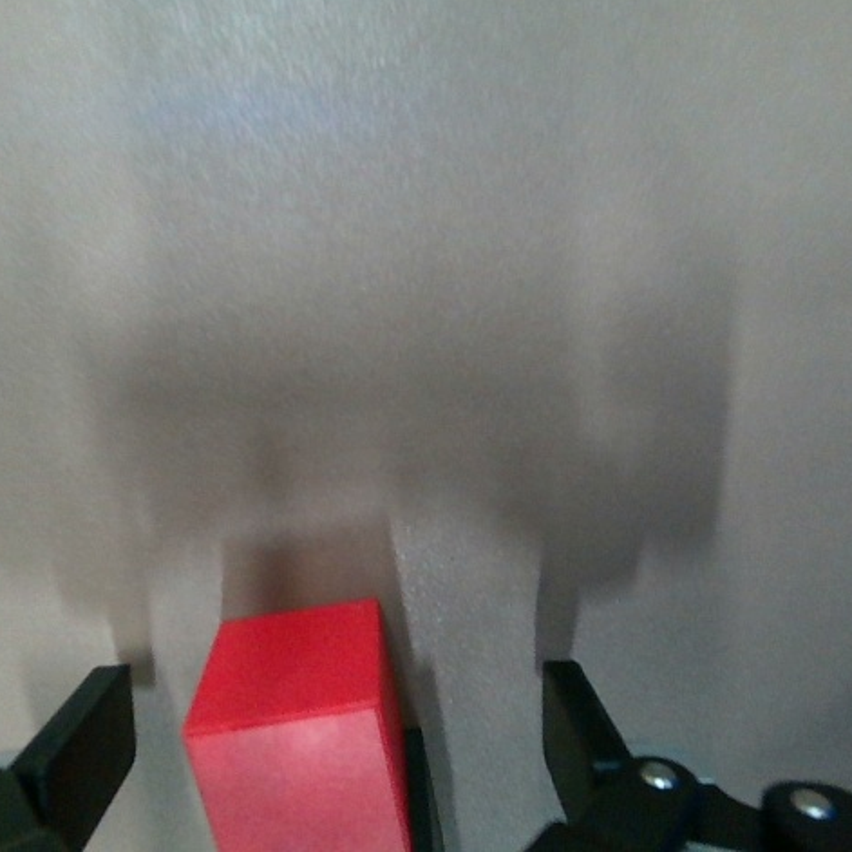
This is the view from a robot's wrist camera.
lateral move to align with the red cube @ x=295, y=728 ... 0.2 in left
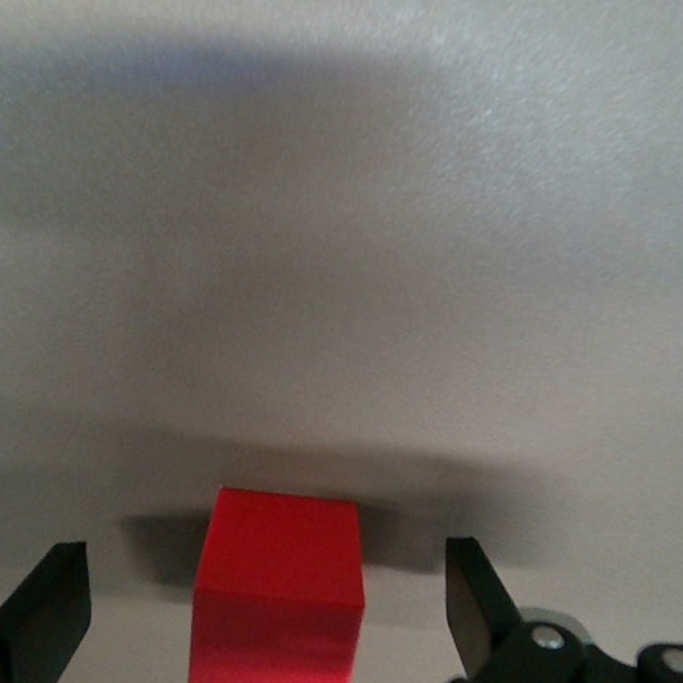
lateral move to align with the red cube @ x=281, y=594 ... 0.2 in right
